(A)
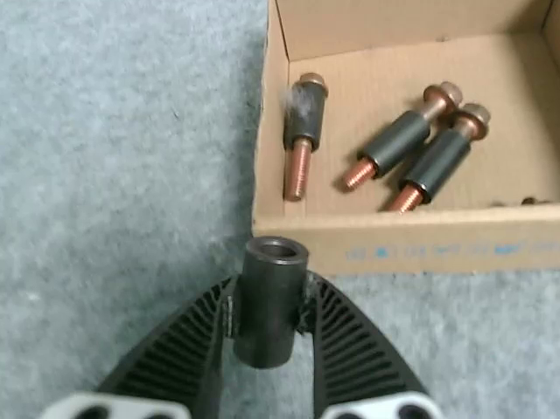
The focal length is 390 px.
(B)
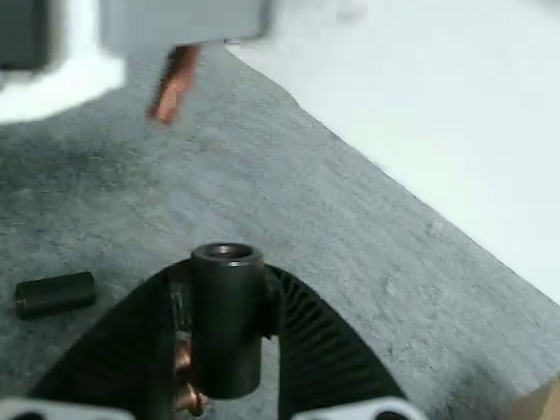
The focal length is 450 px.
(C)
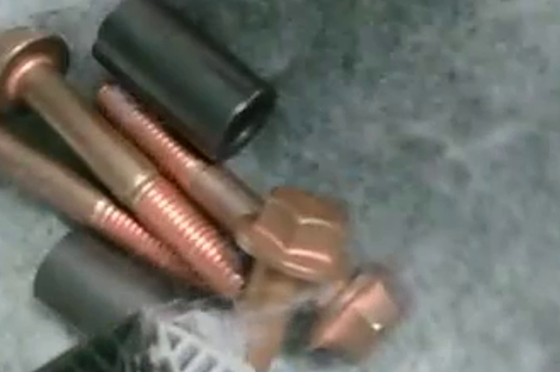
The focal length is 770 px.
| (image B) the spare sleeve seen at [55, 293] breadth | 1.6 cm. |
